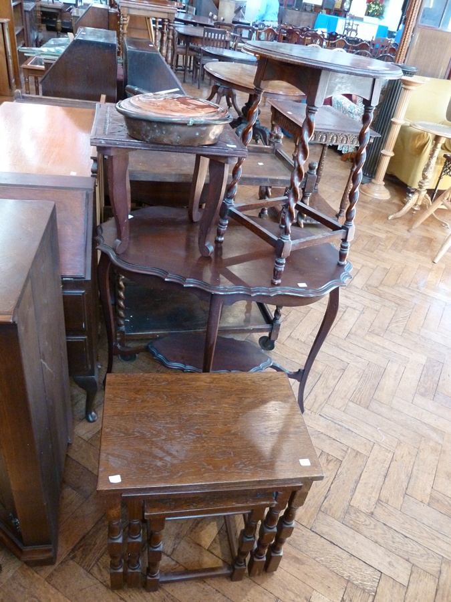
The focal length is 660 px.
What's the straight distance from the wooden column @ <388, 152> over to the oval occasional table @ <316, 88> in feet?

Approximately 10.3 feet.

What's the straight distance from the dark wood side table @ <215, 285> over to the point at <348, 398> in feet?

Approximately 3.2 feet.

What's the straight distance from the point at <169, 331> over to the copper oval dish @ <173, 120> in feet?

Approximately 3.3 feet.

